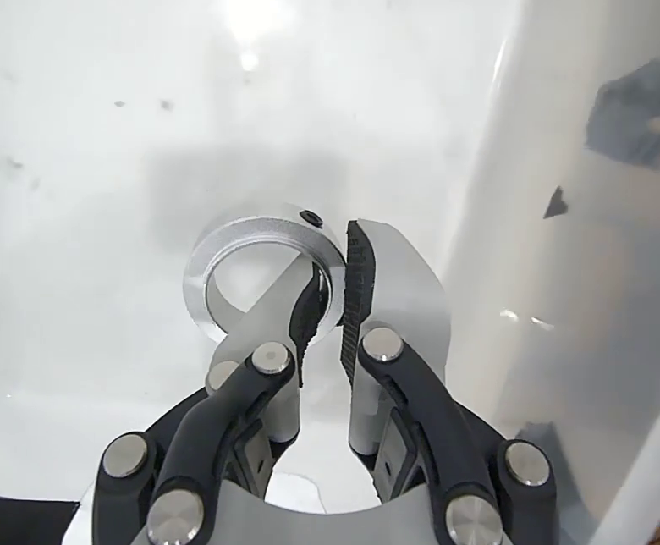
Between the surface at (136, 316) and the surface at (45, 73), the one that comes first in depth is the surface at (45, 73).
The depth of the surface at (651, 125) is 9.4 centimetres.
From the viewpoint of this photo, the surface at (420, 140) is 14.3 centimetres away.
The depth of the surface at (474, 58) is 13.3 centimetres.
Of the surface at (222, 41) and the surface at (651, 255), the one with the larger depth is the surface at (222, 41).
